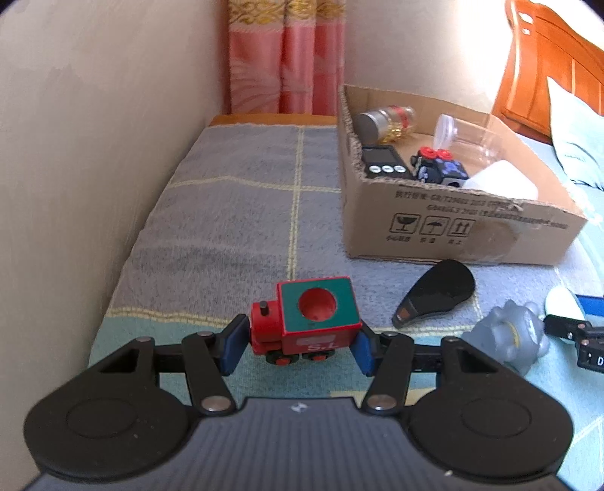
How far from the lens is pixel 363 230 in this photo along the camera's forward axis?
19.8 cm

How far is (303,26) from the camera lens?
36.6 centimetres

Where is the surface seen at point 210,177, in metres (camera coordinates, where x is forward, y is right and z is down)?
(0.282, -0.094, -0.082)

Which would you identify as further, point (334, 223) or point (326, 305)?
point (334, 223)

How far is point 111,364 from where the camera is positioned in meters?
0.072

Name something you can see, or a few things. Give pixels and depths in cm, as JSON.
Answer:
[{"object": "blue toy train", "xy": [438, 166], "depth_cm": 24.4}, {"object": "green roof", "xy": [308, 323], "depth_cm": 11.7}, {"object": "curtain", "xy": [287, 57], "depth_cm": 41.4}]

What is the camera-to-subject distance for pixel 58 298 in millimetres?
139

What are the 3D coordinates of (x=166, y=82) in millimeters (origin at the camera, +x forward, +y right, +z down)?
(258, -154, -200)

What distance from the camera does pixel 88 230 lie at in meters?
0.173

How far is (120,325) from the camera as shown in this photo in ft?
0.576

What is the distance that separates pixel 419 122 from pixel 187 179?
1.074 feet

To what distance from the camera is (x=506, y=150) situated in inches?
11.88

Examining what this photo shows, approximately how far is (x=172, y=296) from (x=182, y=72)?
0.289m

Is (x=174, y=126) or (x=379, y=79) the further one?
(x=379, y=79)

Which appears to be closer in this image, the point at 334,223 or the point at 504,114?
the point at 334,223

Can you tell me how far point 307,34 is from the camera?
1.253 feet

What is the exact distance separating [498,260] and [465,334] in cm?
9.4

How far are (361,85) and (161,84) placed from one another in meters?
0.902
